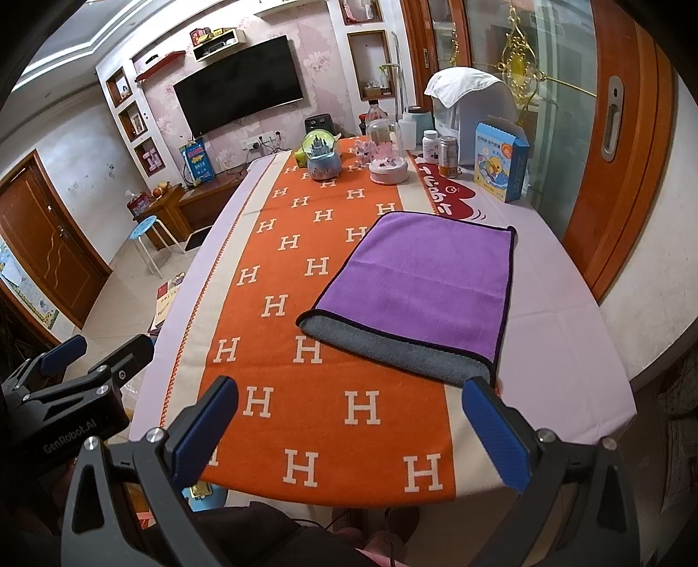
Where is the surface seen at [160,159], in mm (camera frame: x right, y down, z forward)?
(-1964, -1459, 1952)

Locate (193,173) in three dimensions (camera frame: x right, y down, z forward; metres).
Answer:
(-1.567, -1.270, 2.124)

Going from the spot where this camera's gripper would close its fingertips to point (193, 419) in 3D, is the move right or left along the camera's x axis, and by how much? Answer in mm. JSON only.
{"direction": "left", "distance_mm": 58}

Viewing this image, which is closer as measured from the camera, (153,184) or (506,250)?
(506,250)

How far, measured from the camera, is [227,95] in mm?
1621

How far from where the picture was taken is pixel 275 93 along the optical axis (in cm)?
168.0

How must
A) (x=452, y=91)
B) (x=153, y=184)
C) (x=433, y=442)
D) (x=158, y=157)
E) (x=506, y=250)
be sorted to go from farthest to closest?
1. (x=153, y=184)
2. (x=158, y=157)
3. (x=452, y=91)
4. (x=506, y=250)
5. (x=433, y=442)

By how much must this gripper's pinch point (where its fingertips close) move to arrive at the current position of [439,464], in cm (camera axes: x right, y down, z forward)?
(10.5, 15.8, 13.1)

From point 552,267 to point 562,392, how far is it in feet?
0.83

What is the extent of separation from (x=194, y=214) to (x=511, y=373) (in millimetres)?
2748

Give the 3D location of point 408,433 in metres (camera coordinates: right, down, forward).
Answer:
(0.071, 0.163, 0.294)

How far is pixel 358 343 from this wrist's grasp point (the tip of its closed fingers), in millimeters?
244

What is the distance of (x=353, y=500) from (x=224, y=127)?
2.77 meters

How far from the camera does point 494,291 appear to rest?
0.39 m

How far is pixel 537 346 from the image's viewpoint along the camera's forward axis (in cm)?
32.2

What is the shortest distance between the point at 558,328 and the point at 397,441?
0.30 metres

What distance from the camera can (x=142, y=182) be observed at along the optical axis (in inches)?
84.00

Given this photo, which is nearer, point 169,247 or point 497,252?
point 497,252

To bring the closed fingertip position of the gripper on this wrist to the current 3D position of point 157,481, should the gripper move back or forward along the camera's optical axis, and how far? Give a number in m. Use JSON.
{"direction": "back", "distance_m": 0.082}

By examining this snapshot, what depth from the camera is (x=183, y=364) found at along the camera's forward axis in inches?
16.42

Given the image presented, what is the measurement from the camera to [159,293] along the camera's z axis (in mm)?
877

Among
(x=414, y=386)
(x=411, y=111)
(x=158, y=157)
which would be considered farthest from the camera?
(x=158, y=157)

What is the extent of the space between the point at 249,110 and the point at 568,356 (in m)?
2.58

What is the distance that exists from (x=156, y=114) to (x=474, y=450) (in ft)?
10.51

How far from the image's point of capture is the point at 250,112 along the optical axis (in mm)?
1787

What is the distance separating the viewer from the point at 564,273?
0.39m
